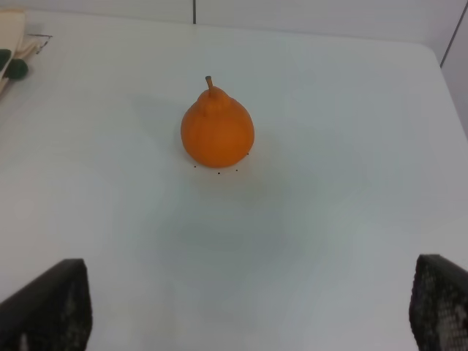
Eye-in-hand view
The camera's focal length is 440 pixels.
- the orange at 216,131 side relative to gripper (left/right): Left
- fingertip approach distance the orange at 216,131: 30.5 cm
